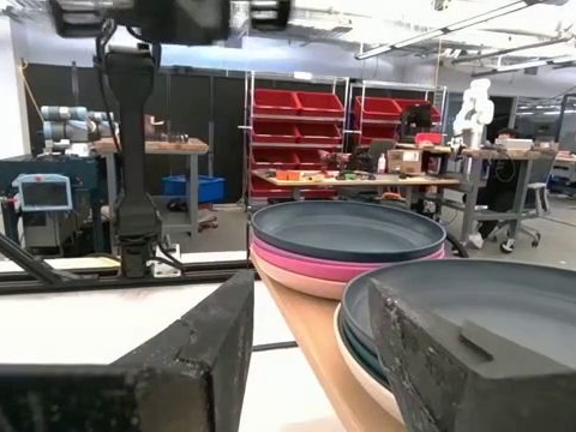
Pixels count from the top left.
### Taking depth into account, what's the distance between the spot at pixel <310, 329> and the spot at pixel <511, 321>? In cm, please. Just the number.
14.2

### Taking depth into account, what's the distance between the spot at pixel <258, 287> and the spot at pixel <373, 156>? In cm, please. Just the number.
299.5

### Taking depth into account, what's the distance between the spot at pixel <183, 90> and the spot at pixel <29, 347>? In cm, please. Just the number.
339.4

